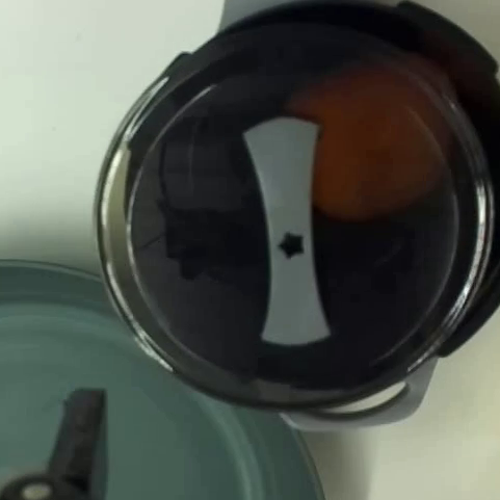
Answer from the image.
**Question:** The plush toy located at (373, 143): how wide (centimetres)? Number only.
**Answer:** 3.6

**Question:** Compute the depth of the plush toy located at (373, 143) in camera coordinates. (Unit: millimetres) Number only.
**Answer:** 210

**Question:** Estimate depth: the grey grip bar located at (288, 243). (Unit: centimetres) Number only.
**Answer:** 21.6

